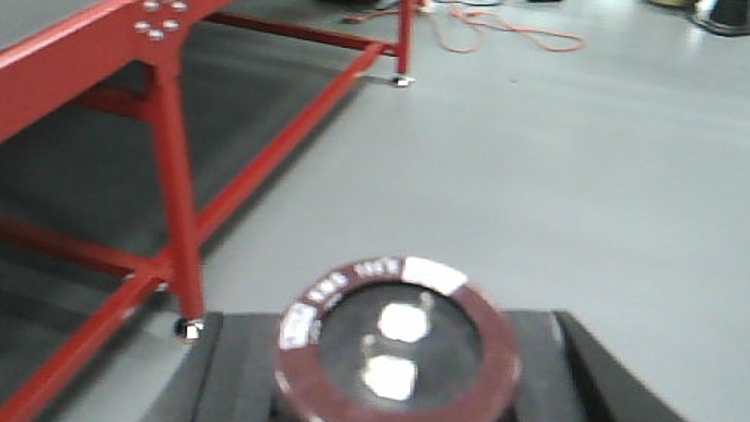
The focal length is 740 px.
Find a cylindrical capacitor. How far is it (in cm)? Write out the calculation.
Position in the image: (397, 361)
Endpoints: (279, 402), (511, 402)
Size in the image = 511 - 279 = 232 px
Real size ~ 2.8 cm
Depth = focal length * real size / size in the image = 740 * 2.8 / 232 = 8.9 cm
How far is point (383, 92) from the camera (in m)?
2.534
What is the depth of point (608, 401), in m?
0.090
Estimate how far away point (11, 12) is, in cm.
107.7
